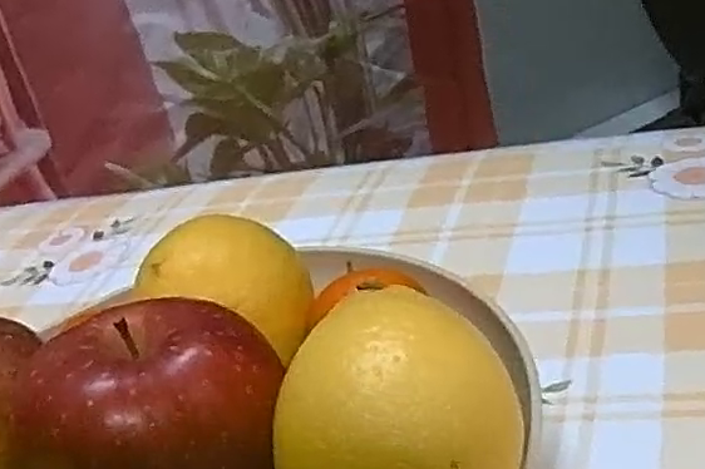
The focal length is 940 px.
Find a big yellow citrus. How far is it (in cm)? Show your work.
Location: (399, 447)
Edges: (282, 385), (522, 468)
Span in the image = √((522 − 282)² + (468 − 385)²) = 254 px
Physical span ≈ 5.5 cm
Depth = focal length × physical span ÷ span in the image = 940 × 5.5 ÷ 254 = 20.4 cm
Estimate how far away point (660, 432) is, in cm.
23.0
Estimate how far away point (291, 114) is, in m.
0.906
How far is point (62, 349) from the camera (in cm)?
22.7
